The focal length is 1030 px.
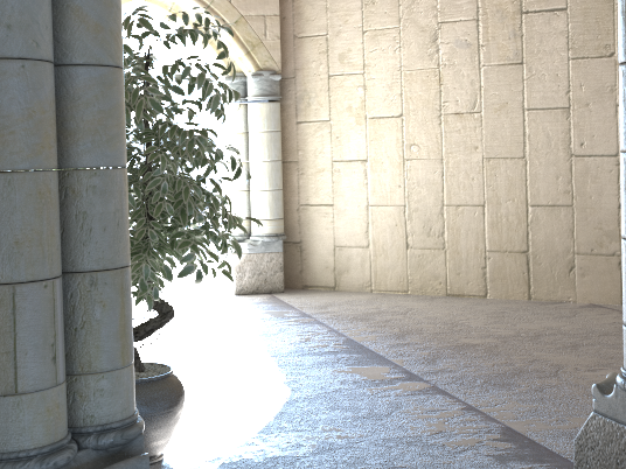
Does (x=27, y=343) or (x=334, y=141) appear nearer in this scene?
(x=27, y=343)

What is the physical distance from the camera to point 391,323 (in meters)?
6.64

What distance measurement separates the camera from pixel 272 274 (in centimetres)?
822

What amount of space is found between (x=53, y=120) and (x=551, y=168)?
5.68 m

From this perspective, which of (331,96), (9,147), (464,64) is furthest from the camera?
(331,96)

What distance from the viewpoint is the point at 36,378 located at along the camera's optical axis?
214 cm

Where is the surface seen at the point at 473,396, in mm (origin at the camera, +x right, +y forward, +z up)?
(698, 4629, -706)

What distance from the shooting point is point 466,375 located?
16.6ft

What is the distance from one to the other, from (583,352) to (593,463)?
2.65 metres

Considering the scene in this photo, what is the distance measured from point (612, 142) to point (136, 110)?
182 inches

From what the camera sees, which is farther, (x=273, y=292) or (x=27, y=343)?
(x=273, y=292)

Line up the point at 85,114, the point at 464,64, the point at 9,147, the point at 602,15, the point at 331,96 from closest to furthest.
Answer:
the point at 9,147, the point at 85,114, the point at 602,15, the point at 464,64, the point at 331,96

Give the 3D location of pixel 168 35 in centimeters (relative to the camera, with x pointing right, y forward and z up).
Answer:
(-50, 354, 69)

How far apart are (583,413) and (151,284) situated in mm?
1903

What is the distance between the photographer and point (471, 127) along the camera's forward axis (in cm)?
766

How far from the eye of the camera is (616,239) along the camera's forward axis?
7.23m

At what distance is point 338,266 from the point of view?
8.30 meters

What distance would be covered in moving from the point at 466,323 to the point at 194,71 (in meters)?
4.42

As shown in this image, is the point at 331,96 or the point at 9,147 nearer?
the point at 9,147

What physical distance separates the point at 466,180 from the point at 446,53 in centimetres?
95

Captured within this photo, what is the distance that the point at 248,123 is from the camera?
8.26 m

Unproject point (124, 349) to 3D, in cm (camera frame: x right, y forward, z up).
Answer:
(-44, 238, -27)

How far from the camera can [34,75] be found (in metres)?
2.11
